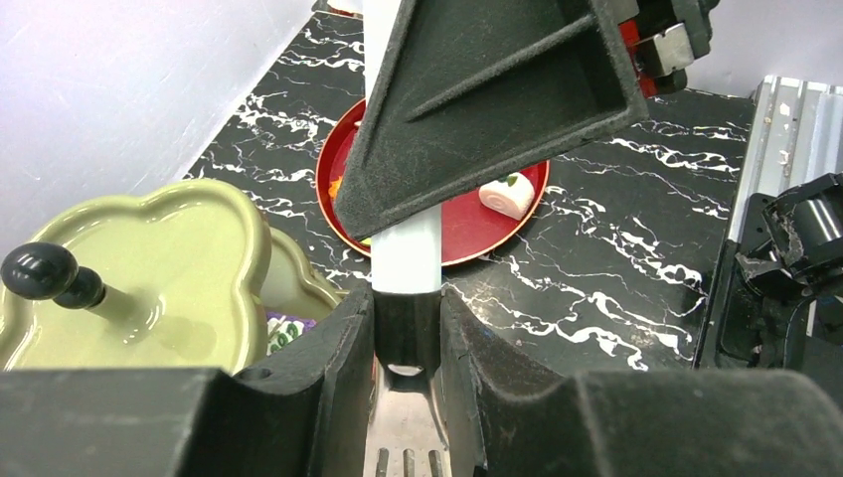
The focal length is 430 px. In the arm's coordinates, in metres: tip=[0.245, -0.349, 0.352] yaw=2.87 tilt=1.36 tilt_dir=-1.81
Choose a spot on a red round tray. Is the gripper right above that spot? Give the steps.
Red round tray: pixel (478, 228)
Spot straight below the gripper: (406, 293)
Error right in the picture ≈ 0.037 m
Error up in the picture ≈ 0.209 m
Picture right, in the arm's axes = (cos(yaw), sin(yaw)) = (cos(2.87), sin(2.87)) = (-0.963, 0.268)
Picture up, in the arm's axes = (-sin(yaw), cos(yaw)) = (-0.268, -0.963)
Move = error right × picture right + error up × picture up = 0.037 × (-0.963, 0.268) + 0.209 × (-0.268, -0.963) = (-0.092, -0.191) m
Target = tip + move = (0.245, -0.349) + (-0.092, -0.191) = (0.153, -0.540) m
Length of the move = √((-0.092)² + (-0.191)²) = 0.212 m
Lined up (within 0.02 m)? 0.212 ≥ 0.02, so no
